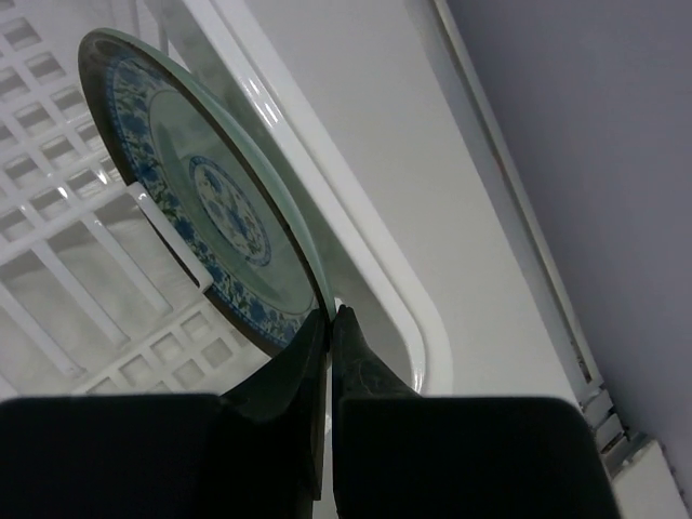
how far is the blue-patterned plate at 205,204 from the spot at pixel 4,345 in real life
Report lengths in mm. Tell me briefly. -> About 145 mm apart.
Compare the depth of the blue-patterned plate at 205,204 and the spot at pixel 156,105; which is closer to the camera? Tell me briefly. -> The spot at pixel 156,105 is nearer the lens.
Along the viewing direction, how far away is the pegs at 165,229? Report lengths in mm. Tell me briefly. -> 221 mm or so.
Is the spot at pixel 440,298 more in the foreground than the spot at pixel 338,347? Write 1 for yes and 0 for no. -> 0
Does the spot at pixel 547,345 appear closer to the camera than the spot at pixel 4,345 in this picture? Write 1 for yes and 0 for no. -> 0
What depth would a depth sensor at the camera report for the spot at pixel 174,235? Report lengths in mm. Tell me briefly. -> Somewhere near 223 mm.
